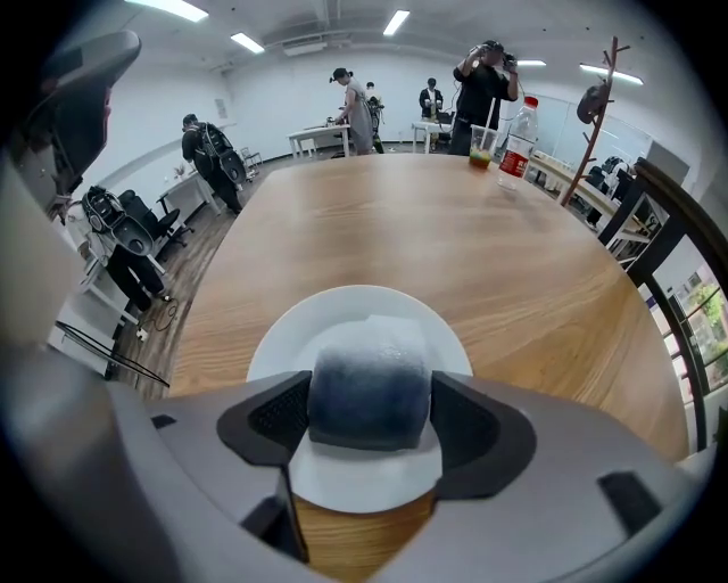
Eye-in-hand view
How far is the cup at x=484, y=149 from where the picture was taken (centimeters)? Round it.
36 centimeters
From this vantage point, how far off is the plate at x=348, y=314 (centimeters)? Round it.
14 centimeters
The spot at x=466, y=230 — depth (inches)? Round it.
8 inches
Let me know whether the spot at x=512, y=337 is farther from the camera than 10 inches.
no
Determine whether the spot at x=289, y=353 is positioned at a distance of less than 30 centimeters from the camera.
yes
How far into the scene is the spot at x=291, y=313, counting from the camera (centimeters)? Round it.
13 centimeters
